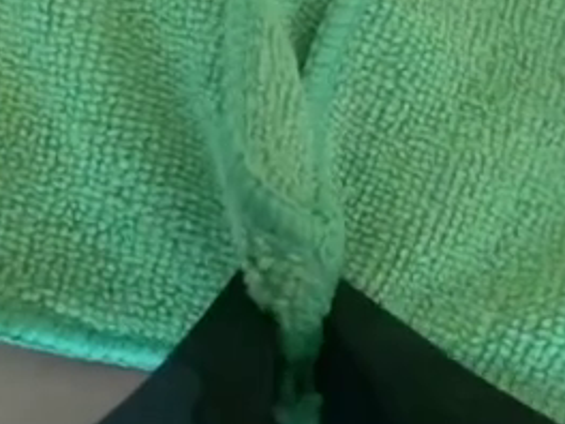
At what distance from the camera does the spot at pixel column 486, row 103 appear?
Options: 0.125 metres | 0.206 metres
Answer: 0.125 metres
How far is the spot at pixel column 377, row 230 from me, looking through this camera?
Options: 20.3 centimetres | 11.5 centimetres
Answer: 11.5 centimetres
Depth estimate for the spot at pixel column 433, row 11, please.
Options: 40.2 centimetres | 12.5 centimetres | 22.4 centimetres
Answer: 12.5 centimetres
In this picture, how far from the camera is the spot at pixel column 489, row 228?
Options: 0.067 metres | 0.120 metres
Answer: 0.120 metres
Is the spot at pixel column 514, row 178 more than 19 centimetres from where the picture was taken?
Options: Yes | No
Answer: No
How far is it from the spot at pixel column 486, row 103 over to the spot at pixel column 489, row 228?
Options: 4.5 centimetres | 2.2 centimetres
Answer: 2.2 centimetres
